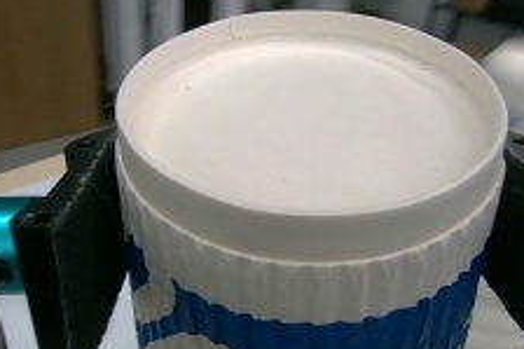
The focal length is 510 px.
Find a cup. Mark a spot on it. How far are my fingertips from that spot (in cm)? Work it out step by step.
Where the fingertips would meet: pixel (298, 218), depth ≈ 11.2 cm
Cup: pixel (312, 296), depth ≈ 6.8 cm
Ahead = object depth - fingertip depth = 6.8 - 11.2 = -4.4 cm
Right of the fingertips ≈ -0.2 cm
Down from the fingertips ≈ 0.8 cm
Total distance = sqrt(ahead^2 + right^2 + down^2) = sqrt((-4.4)^2 + (-0.2)^2 + 0.8^2) = 4.5 cm
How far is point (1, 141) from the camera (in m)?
2.024
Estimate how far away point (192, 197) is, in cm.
6.5
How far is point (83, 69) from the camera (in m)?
2.106
